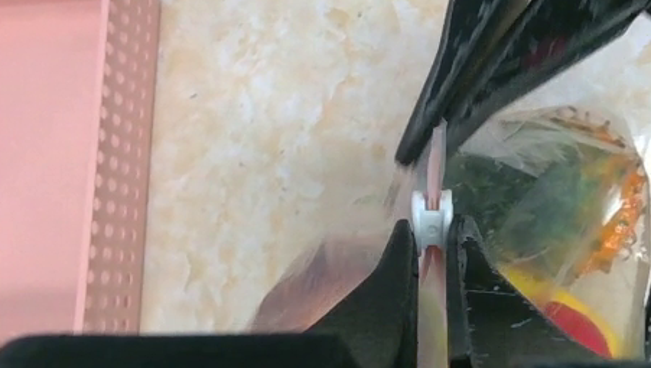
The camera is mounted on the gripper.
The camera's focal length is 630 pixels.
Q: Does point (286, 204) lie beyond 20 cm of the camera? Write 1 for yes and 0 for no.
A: 1
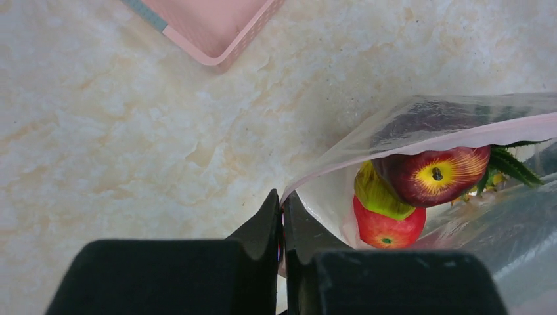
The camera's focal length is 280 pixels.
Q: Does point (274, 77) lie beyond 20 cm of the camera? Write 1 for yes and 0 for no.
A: 1
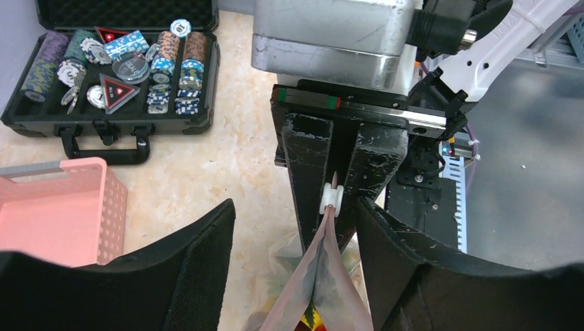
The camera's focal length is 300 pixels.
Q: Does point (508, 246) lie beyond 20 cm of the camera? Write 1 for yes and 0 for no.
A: 1
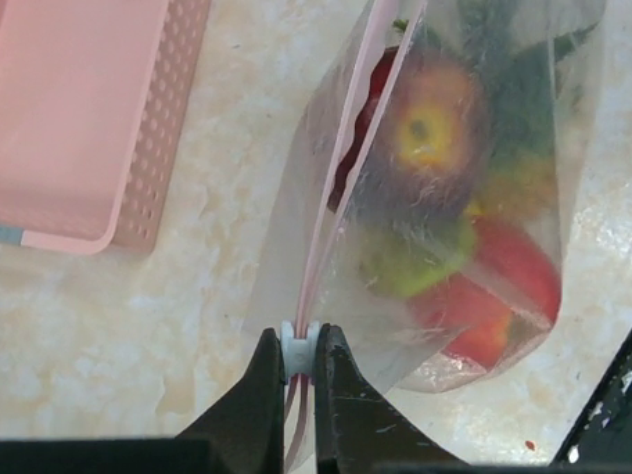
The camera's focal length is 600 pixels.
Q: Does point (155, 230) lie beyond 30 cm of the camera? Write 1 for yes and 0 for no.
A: 1
